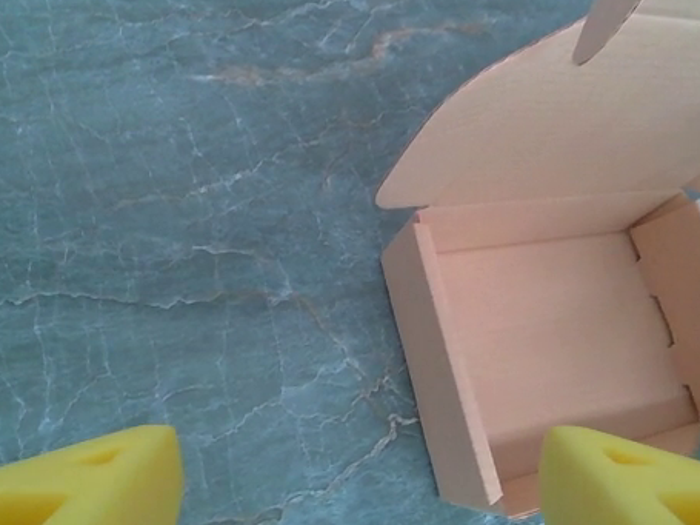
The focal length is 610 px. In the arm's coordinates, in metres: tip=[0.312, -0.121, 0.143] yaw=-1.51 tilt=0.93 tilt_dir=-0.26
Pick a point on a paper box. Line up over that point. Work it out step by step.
Paper box: pixel (560, 322)
Where the gripper would land: (213, 479)
Offset right in the picture ≈ 0.154 m
Offset up in the picture ≈ 0.069 m
Picture right, in the arm's axes = (cos(yaw), sin(yaw)) = (cos(-1.51), sin(-1.51)) = (0.061, -0.998)
Picture up, in the arm's axes = (-sin(yaw), cos(yaw)) = (0.998, 0.061)
Move = offset right × picture right + offset up × picture up = 0.154 × (0.061, -0.998) + 0.069 × (0.998, 0.061) = (0.078, -0.149) m
Target = tip + move = (0.312, -0.121) + (0.078, -0.149) = (0.390, -0.270) m
Distance to move = √(0.078² + (-0.149)²) = 0.168 m
Lined up already (within 0.02 m)? 0.168 ≥ 0.02, so no
